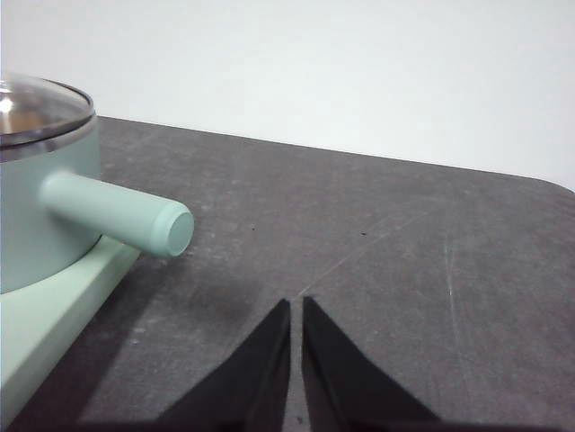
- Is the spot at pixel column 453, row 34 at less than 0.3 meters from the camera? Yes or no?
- No.
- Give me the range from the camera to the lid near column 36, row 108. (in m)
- 0.307 meters.
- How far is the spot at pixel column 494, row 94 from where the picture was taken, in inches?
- 26.3 inches.
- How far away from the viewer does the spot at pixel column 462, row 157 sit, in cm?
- 72.1 centimeters.
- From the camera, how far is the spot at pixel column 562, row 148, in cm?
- 69.8 centimeters.
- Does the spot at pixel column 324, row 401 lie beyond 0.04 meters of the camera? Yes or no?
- Yes.
